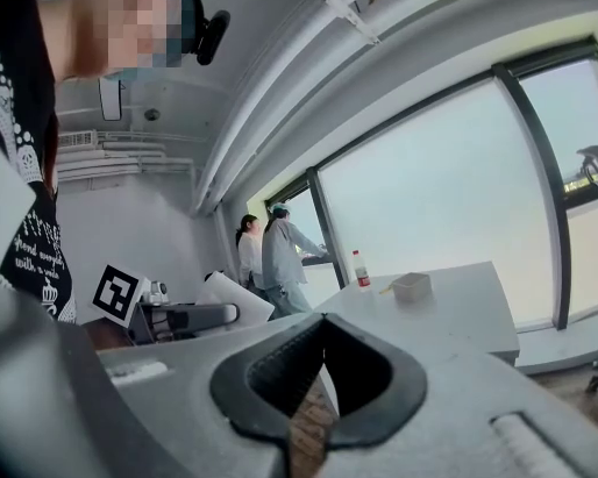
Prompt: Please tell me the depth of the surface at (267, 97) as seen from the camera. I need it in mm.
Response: 974 millimetres

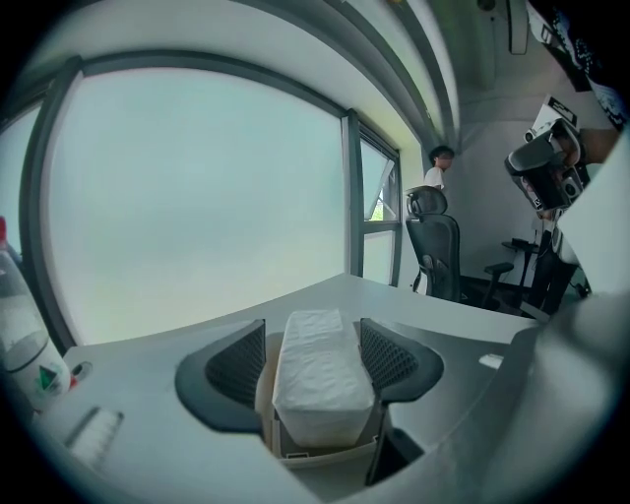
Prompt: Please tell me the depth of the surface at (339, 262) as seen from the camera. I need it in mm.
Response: 1061 millimetres

